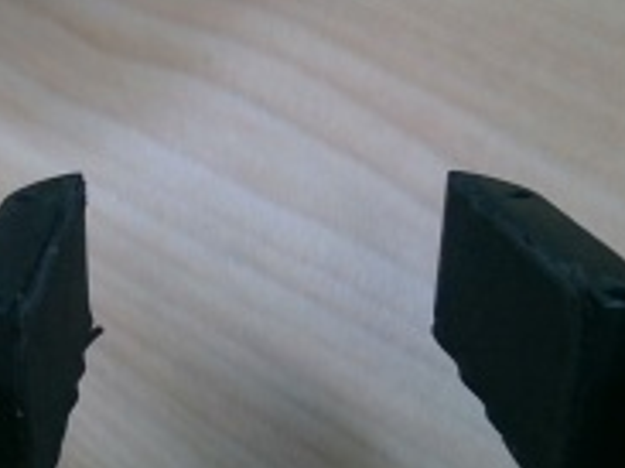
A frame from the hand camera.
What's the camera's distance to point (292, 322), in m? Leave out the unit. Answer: 0.140
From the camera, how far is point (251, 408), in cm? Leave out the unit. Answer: 13.3
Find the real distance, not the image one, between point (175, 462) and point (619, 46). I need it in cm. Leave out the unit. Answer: 13.5
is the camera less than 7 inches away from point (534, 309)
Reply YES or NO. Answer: YES.
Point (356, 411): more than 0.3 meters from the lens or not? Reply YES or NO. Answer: NO.
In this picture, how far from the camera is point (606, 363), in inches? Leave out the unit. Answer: 2.9
